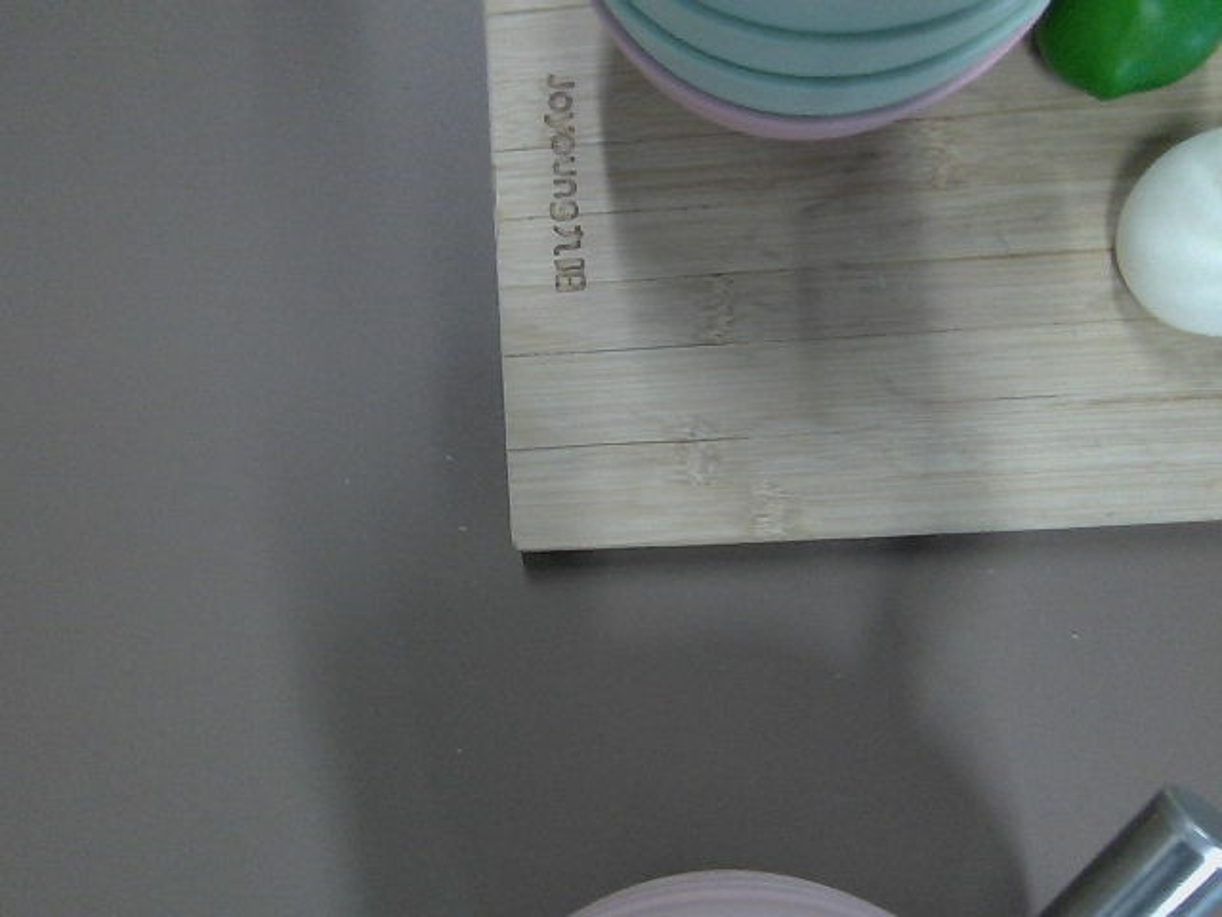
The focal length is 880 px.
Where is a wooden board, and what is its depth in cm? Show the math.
Location: (881, 333)
Opposite edges: (499, 275), (1116, 275)
Apparent span = 1116 − 499 = 617 px
Physical span ≈ 19.6 cm
Distance from the camera = focal length × physical span / apparent span = 880 × 19.6 / 617 = 28.0 cm
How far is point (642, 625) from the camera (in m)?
0.301
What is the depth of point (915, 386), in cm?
28.2
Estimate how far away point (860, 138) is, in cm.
28.3
